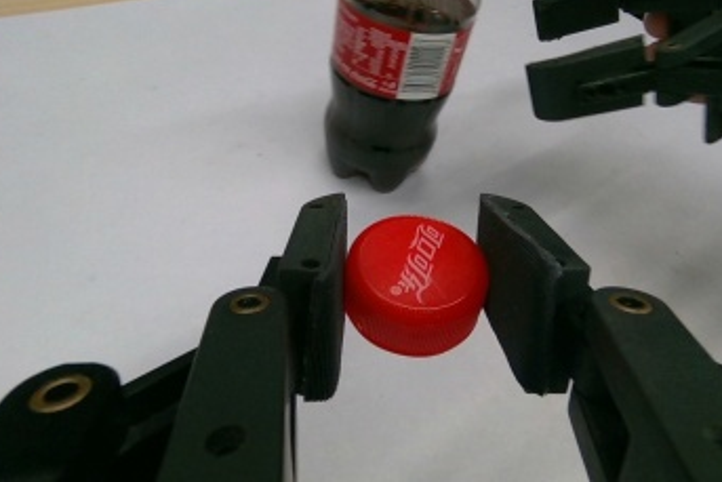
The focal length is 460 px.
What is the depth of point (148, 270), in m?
0.201
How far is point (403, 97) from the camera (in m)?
0.205
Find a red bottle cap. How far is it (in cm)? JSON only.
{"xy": [415, 283], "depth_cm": 9.6}
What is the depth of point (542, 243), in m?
0.086
